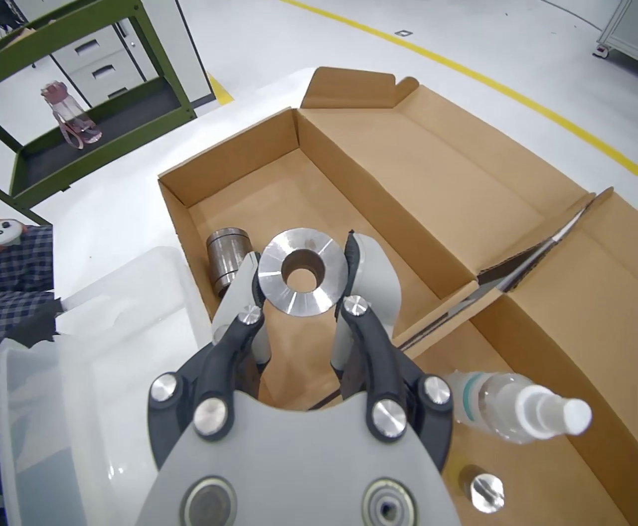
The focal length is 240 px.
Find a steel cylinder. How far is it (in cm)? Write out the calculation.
Location: (228, 252)
Opposite edges: (209, 277), (240, 229)
Size in the image = sqrt((240 - 209)**2 + (277 - 229)**2) = 57 px
Actual size ~ 6.4 cm
Distance = focal length * actual size / size in the image = 240 * 6.4 / 57 = 26.9 cm
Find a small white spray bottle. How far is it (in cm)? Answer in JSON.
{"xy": [509, 405], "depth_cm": 11.7}
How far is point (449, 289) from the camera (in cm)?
23.0
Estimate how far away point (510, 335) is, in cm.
19.8
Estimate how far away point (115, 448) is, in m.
0.231
